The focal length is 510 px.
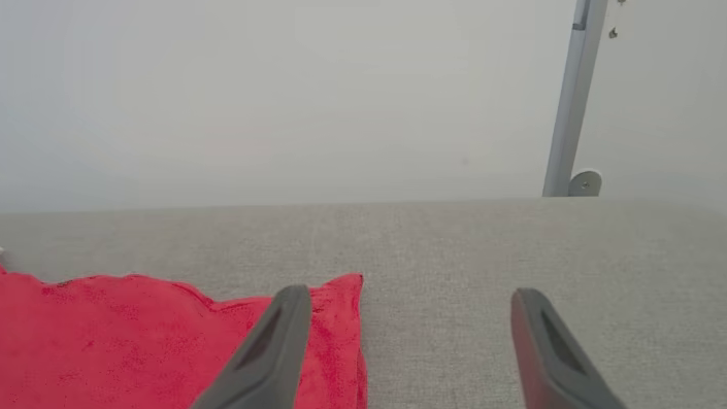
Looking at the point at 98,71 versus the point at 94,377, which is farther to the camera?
the point at 98,71

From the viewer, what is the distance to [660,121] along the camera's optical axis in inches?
24.81

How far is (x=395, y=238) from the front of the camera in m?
0.392

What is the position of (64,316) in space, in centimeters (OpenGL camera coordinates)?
(-19.0, -7.2, -33.8)

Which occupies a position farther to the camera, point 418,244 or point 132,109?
point 132,109

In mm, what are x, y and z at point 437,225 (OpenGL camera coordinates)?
(60, -17, -406)

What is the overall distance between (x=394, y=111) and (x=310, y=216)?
192 mm

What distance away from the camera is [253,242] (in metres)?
0.398

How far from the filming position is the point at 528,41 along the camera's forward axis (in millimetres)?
524

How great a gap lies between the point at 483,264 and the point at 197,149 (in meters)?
0.365

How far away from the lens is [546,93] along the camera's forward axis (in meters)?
0.554

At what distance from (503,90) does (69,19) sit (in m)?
0.439

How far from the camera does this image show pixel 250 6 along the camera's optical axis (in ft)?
1.654

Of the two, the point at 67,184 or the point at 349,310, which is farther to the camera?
the point at 67,184

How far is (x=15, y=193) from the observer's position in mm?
612

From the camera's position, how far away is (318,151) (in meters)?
0.587

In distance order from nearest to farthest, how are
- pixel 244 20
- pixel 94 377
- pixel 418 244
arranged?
pixel 94 377, pixel 418 244, pixel 244 20

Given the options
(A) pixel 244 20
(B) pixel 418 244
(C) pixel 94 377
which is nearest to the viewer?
(C) pixel 94 377

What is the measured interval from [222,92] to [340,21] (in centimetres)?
14.5

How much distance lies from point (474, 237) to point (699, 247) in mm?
174

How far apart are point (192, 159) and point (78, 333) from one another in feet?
0.972

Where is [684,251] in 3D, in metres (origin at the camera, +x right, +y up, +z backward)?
(0.243, -0.036, -0.369)

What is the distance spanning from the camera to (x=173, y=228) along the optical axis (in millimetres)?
425
